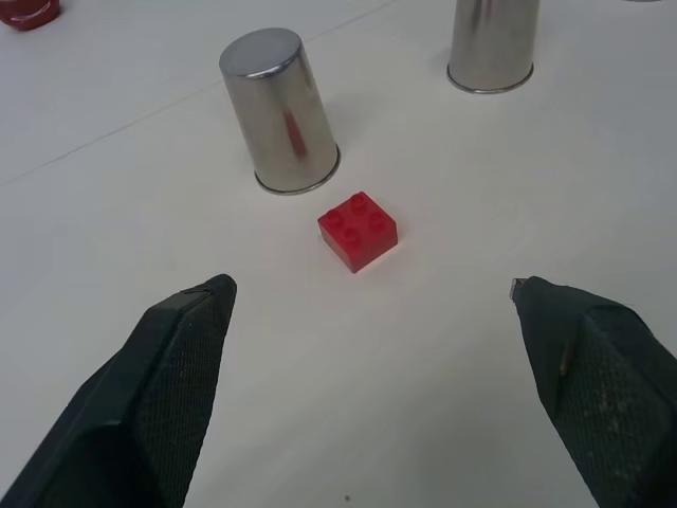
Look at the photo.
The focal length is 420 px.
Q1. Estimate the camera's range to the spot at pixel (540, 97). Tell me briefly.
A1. That's 27.1 cm.

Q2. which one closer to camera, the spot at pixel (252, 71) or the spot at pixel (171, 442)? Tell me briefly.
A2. The spot at pixel (171, 442) sits closer.

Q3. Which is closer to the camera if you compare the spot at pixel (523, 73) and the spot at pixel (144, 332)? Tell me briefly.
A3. The spot at pixel (144, 332) is nearer.

